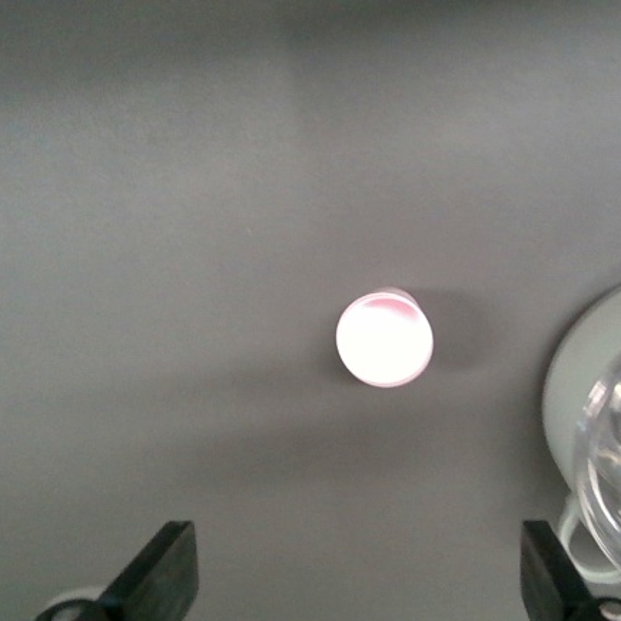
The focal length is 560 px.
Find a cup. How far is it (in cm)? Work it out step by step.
Position in the image: (384, 341)
Opposite edges: (362, 296), (405, 383)
Apparent span = sqrt((405 - 362)**2 + (383 - 296)**2) = 97 px
Actual span ~ 7.9 cm
Distance from the camera = focal length * actual span / apparent span = 560 * 7.9 / 97 = 45.6 cm
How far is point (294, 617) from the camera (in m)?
0.623
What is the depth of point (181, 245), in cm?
52.3
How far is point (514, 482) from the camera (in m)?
0.562
